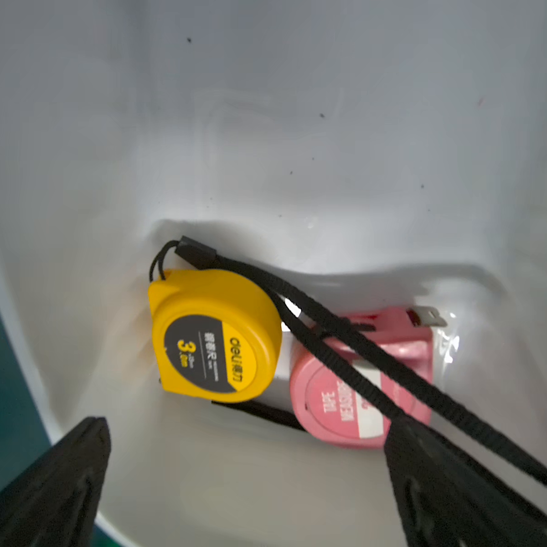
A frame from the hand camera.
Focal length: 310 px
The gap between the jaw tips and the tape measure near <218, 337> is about 36 millimeters.
